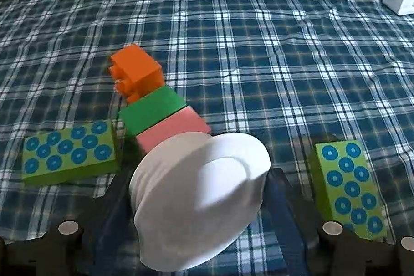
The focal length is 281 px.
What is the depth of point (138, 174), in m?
0.095
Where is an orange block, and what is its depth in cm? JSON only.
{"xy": [137, 73], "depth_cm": 16.4}
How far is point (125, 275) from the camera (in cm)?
11.6
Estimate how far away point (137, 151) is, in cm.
16.4
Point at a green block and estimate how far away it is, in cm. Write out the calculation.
Location: (153, 109)
Endpoints: (125, 124), (177, 94)
Size in the image = sqrt((177 - 125)^2 + (124 - 94)^2) = 60 px
Actual size ≈ 3.2 cm
Depth = focal length * actual size / size in the image = 281 * 3.2 / 60 = 15.0 cm
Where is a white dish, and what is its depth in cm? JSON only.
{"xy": [199, 201], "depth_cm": 9.5}
